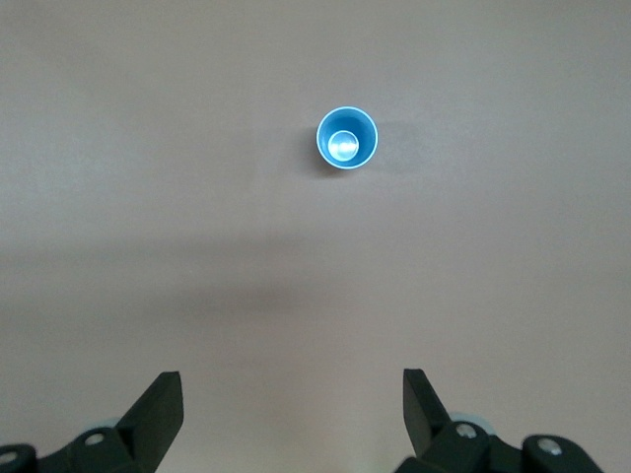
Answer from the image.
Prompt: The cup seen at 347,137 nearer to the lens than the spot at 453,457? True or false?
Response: false

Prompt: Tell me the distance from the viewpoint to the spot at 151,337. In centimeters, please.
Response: roughly 65.4 cm

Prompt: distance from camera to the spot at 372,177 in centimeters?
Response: roughly 60.3 cm

